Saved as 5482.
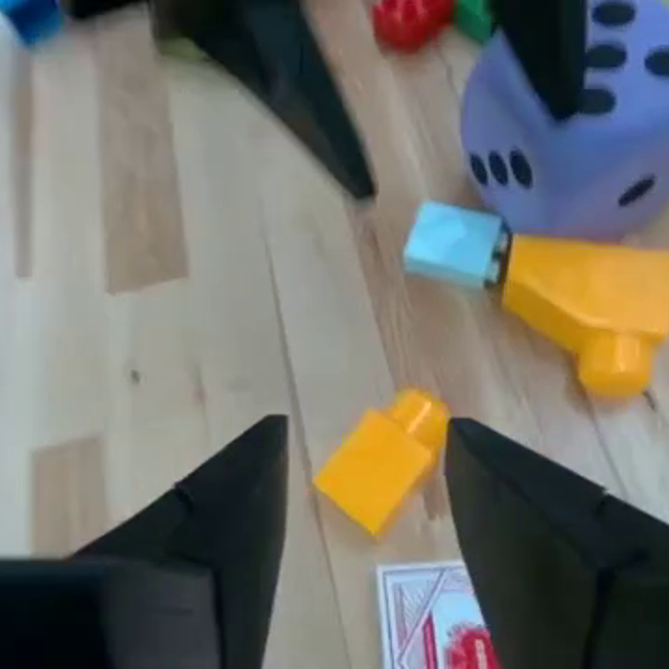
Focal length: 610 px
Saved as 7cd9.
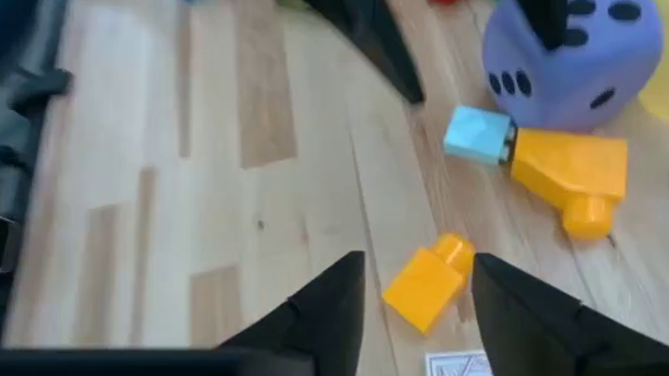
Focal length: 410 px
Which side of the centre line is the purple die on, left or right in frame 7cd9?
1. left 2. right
2.
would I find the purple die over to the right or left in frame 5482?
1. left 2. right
2.
